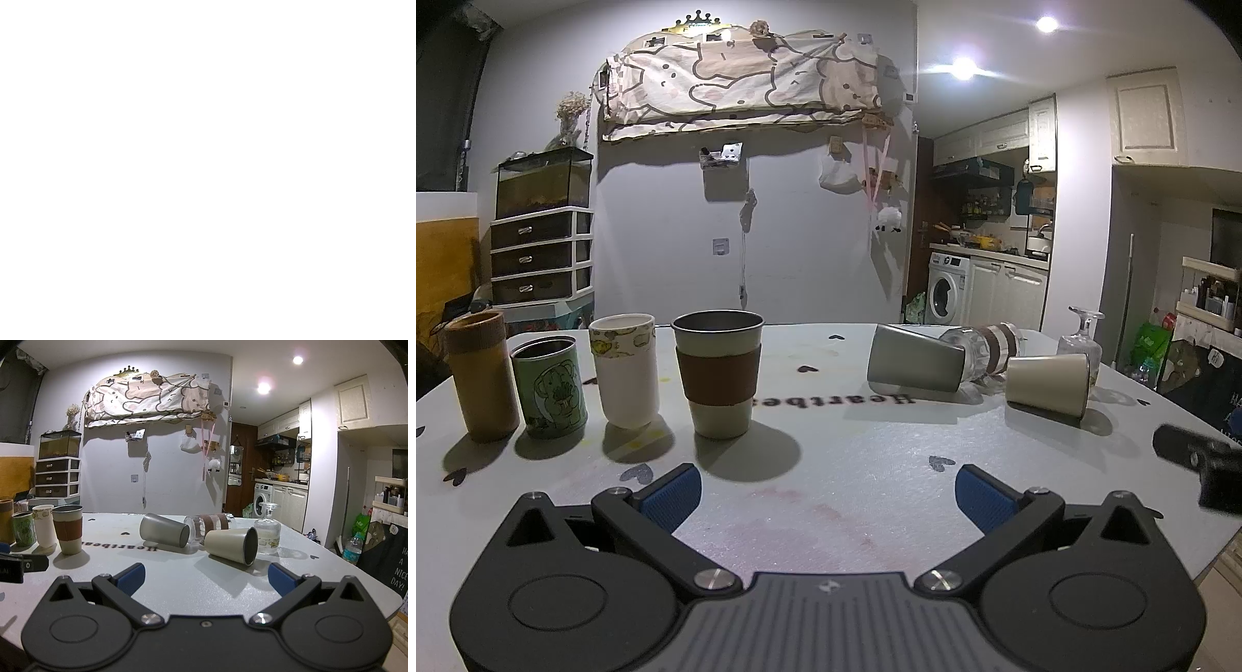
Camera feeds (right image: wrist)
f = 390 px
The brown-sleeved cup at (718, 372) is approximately 67mm in width.
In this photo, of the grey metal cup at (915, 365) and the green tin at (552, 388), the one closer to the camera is the green tin.
